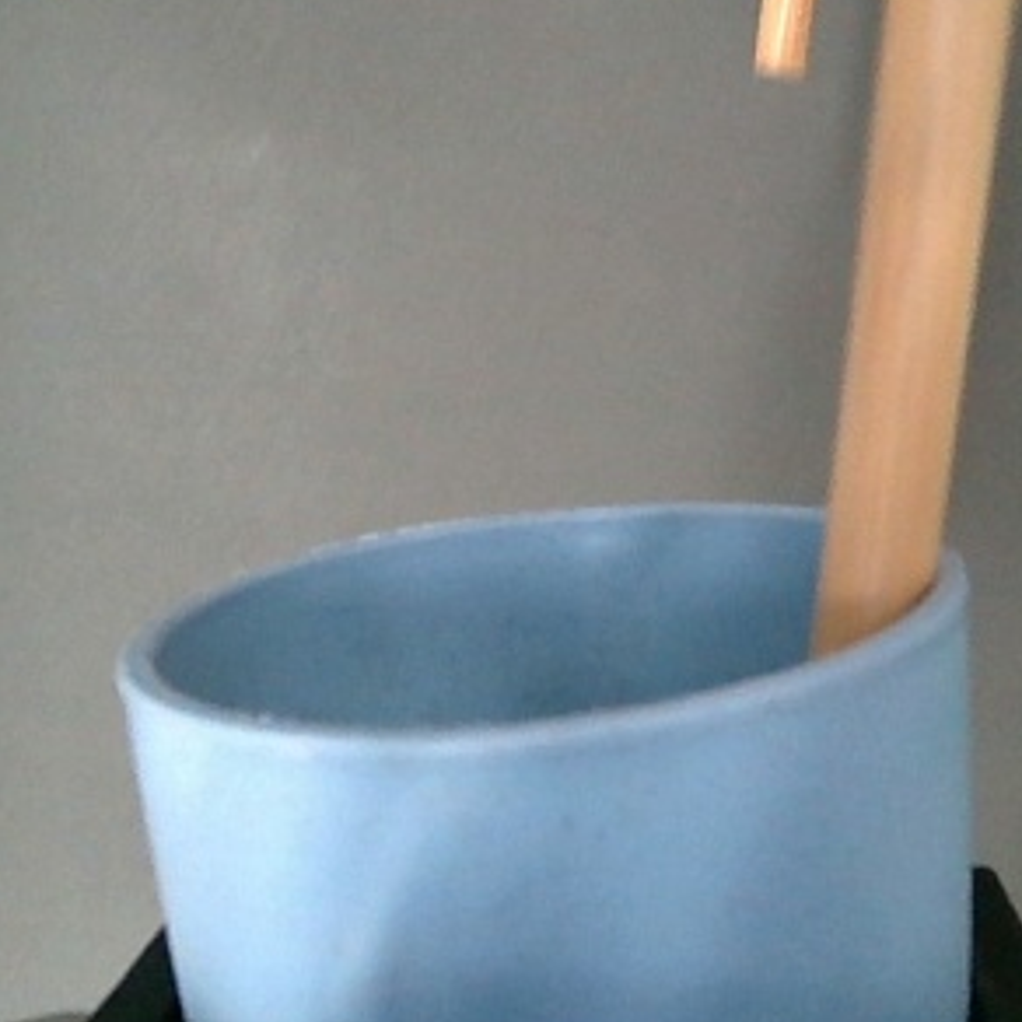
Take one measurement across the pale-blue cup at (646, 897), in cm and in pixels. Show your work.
Physical span ≈ 6.8 cm
Opposite edges: (162, 897), (967, 897)
Span in pixels = 967 − 162 = 805 px
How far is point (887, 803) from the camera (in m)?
0.105
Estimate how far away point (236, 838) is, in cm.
10.1
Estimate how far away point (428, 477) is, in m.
0.519
